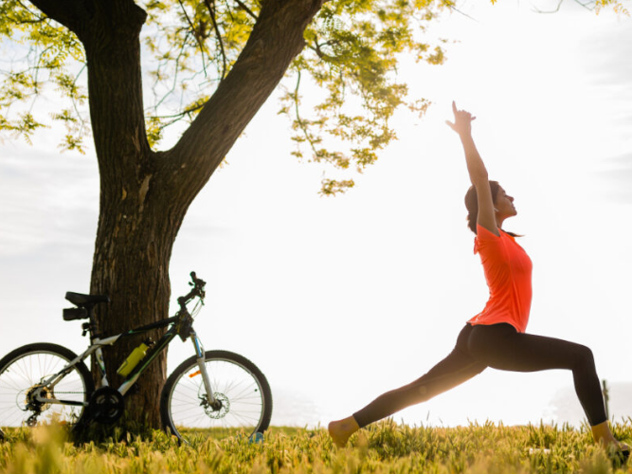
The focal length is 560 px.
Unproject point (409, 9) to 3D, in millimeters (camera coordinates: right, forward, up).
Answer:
(1687, 10231, 4096)

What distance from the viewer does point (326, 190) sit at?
39.3 feet

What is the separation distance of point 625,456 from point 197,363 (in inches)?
138

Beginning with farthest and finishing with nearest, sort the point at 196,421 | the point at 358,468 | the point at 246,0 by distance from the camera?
the point at 246,0 → the point at 196,421 → the point at 358,468

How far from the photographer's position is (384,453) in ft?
14.0

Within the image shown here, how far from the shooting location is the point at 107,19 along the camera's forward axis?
637 cm

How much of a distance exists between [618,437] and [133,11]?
658 centimetres

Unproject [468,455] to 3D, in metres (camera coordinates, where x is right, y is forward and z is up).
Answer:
(1.07, 3.99, -1.53)

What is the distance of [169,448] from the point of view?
436 centimetres

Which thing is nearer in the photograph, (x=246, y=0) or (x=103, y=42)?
(x=103, y=42)

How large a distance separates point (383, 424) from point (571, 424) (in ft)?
6.31

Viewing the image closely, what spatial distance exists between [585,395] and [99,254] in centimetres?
479

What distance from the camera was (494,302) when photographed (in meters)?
4.20

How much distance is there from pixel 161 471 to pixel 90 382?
2818 millimetres

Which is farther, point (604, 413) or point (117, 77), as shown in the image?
point (117, 77)

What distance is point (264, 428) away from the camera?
5207mm

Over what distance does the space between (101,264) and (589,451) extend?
4803 millimetres

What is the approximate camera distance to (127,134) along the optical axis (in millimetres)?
6215

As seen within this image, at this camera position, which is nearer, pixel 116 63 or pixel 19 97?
pixel 116 63

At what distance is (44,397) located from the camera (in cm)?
531

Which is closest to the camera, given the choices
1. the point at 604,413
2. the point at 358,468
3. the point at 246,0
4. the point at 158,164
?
the point at 358,468

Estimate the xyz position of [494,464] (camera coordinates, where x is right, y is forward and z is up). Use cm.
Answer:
(76, 244, -97)

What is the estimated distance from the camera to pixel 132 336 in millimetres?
5712
